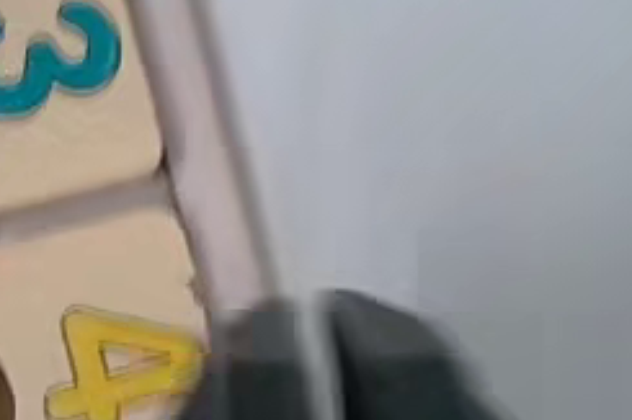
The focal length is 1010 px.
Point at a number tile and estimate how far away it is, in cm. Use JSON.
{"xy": [88, 310], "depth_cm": 12.8}
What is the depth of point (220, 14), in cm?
13.6
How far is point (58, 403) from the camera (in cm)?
12.6
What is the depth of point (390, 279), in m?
0.134
